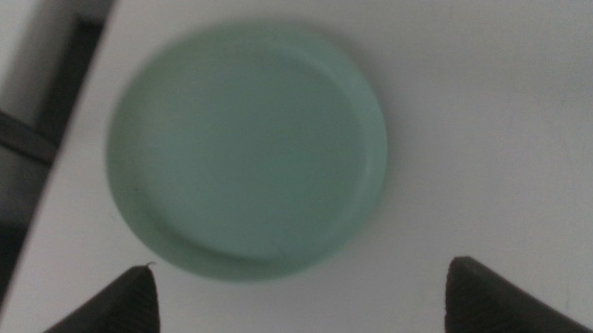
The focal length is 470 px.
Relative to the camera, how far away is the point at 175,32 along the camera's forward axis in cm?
35.4

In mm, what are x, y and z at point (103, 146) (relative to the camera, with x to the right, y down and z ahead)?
(-135, -14, 331)

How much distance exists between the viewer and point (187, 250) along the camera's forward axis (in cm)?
30.8

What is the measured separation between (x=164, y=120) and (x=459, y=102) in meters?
0.213

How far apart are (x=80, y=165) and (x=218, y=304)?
0.136 metres

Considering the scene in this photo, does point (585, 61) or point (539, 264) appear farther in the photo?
point (585, 61)

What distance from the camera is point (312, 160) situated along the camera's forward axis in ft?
1.088

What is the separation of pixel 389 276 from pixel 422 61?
160mm

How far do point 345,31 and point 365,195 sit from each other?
0.416 ft

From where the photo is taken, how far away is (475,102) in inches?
13.76

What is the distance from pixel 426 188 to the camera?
331mm

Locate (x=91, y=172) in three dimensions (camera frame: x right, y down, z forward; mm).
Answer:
(-142, 4, 326)

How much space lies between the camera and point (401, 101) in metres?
0.347

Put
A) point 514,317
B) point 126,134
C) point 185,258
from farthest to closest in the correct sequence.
point 126,134
point 185,258
point 514,317

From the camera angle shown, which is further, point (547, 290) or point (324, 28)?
point (324, 28)

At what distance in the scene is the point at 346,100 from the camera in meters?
0.345

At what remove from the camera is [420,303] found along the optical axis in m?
0.312

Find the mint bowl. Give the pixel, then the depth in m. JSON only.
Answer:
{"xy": [246, 159], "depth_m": 0.330}
